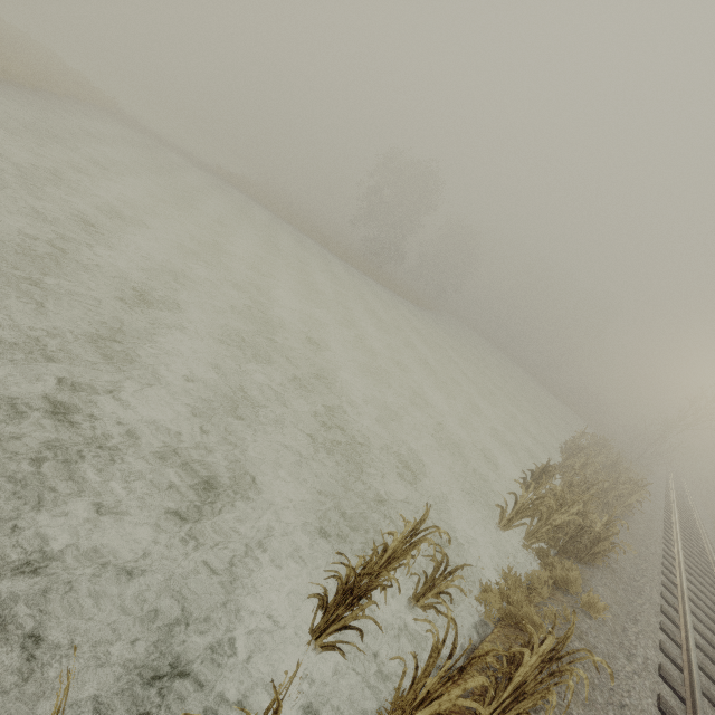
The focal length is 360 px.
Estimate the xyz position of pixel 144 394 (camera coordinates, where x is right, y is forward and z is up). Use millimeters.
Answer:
(-3490, 5863, -614)

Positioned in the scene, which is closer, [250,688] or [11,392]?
[250,688]

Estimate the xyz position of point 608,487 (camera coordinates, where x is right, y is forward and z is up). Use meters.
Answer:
(9.29, 13.24, -4.82)

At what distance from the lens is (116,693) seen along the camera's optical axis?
2.99 metres

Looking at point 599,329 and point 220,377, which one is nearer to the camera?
point 220,377

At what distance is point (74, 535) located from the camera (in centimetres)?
372

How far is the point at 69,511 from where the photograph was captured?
3879 mm

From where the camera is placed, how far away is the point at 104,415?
16.8 feet

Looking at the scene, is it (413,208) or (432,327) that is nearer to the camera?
(432,327)

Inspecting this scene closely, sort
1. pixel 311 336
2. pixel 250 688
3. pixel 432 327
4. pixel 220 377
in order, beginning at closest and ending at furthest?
1. pixel 250 688
2. pixel 220 377
3. pixel 311 336
4. pixel 432 327

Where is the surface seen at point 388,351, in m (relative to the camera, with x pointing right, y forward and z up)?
(1.48, 17.19, 0.30)

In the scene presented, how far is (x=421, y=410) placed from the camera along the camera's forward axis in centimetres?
1306

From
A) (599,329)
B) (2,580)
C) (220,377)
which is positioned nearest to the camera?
(2,580)

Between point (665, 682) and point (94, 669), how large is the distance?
8.51 meters

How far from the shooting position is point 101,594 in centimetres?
346

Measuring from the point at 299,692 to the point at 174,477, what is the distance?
2928 mm

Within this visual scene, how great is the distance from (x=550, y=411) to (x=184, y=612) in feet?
111

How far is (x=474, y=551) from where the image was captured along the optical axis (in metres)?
7.70

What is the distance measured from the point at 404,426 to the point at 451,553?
169 inches
